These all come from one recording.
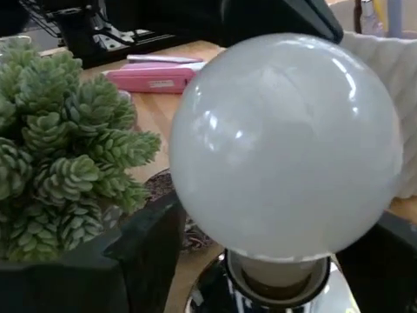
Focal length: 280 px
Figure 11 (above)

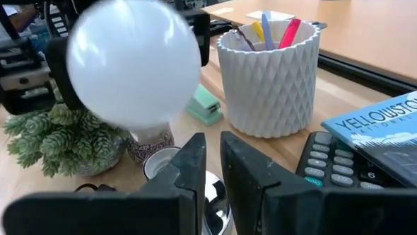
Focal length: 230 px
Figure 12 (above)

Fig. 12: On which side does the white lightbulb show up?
left
